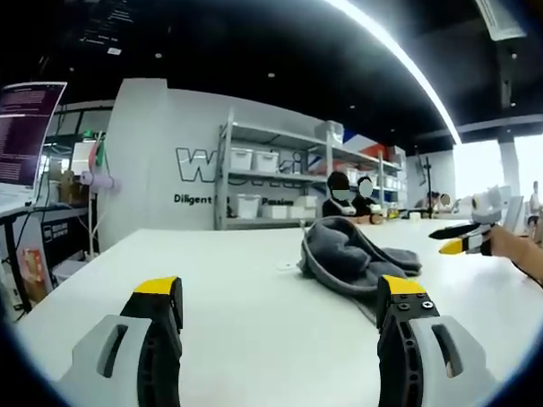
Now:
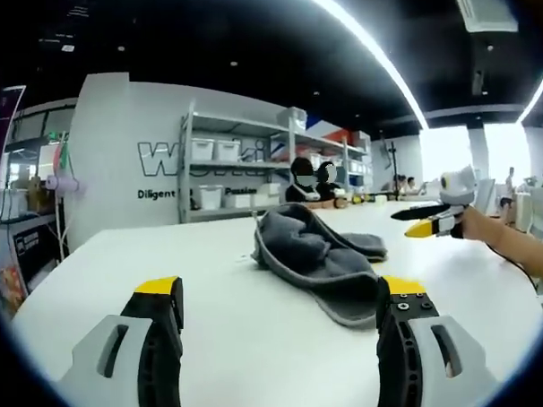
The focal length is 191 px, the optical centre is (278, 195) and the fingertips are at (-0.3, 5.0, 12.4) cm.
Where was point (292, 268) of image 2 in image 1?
[337, 277]
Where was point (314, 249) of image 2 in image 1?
[358, 261]
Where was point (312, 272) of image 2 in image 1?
[355, 282]
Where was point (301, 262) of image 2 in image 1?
[345, 272]
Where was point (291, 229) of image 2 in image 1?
[337, 242]
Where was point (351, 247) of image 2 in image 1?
[390, 261]
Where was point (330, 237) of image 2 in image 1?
[371, 250]
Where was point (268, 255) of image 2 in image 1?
[315, 264]
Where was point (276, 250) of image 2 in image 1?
[323, 260]
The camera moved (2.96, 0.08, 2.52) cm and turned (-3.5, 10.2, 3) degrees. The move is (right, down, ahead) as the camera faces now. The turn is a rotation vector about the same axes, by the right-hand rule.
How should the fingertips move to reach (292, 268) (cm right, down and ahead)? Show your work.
Same point in image 1: (337, 277)
Lens distortion: too large to triangulate
Estimated depth ≈ 30.4 cm
Right of the camera ≈ 2.3 cm
Down from the camera ≈ 12.2 cm
Offset = (right, down, depth) − fingertips = (2.3, 12.2, 30.4) − (-0.3, 5.0, 12.4) = (2.6, 7.2, 18.0) cm
If I closed now, would that point be between the fingertips? no
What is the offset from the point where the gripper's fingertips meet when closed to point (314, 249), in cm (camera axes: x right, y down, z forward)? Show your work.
Same point in image 1: (358, 261)
Lens distortion: too large to triangulate
Estimated depth ≈ 29.2 cm
Right of the camera ≈ 5.7 cm
Down from the camera ≈ 8.6 cm
Offset = (right, down, depth) − fingertips = (5.7, 8.6, 29.2) − (-0.3, 5.0, 12.4) = (6.0, 3.6, 16.8) cm
If I closed now, would that point be between the fingertips? no
